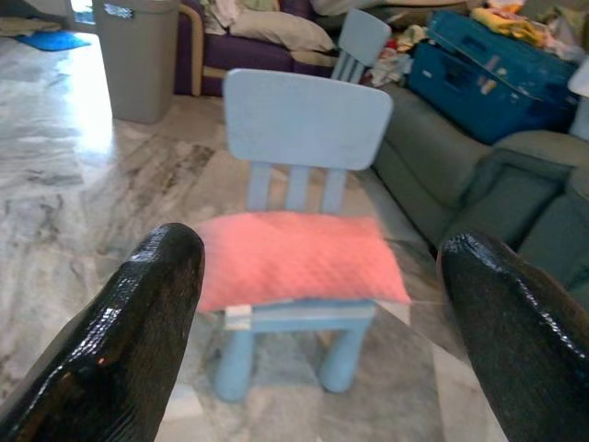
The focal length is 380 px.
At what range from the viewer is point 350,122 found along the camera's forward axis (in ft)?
2.726

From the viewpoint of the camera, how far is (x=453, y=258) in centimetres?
9.6

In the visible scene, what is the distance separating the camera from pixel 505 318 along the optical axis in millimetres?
74

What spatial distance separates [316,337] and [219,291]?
17.82 inches

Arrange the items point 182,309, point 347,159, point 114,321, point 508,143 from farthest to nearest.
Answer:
point 508,143 → point 347,159 → point 182,309 → point 114,321

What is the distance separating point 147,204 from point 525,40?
4.638ft

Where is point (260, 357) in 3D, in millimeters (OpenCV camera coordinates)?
(-98, 353, 967)

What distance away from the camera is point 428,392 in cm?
98.6

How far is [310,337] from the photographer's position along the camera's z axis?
3.426ft

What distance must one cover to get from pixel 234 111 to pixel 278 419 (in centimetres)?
68.9

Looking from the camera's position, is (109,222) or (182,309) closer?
(182,309)

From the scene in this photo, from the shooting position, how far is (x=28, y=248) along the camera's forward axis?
1.094 meters

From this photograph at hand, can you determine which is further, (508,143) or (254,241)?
(508,143)

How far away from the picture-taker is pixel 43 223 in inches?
46.39

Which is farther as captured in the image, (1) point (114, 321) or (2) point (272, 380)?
(2) point (272, 380)

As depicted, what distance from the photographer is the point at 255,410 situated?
0.866 metres

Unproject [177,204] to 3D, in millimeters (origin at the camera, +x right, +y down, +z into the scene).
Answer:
(-446, -57, 1374)

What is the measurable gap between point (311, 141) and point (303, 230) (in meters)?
0.198

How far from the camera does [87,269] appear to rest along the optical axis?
3.536 feet

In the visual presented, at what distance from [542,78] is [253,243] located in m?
0.941

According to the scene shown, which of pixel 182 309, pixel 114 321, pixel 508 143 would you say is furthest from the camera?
pixel 508 143

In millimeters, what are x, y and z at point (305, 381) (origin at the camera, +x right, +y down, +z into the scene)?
(15, 404, 942)

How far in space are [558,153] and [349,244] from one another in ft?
2.009
